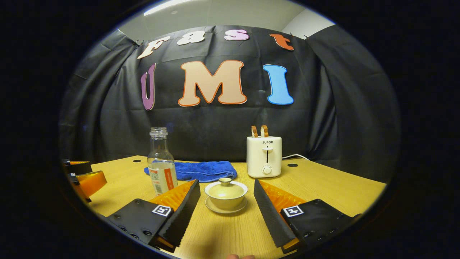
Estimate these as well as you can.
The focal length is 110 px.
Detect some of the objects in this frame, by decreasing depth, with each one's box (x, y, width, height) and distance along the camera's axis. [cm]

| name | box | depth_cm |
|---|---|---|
| blue letter I | [263, 64, 31, 41] | 57.6 |
| beige letter M | [178, 60, 69, 46] | 56.0 |
| purple letter U | [141, 63, 15, 47] | 54.9 |
| bread slice | [261, 125, 7, 12] | 46.6 |
| blue towel | [175, 161, 62, 21] | 40.2 |
| white toaster | [247, 136, 35, 42] | 37.2 |
| white saucer | [204, 197, 44, 17] | 20.7 |
| white lidded bowl | [204, 178, 44, 32] | 18.6 |
| clear glass bottle | [147, 127, 31, 69] | 18.3 |

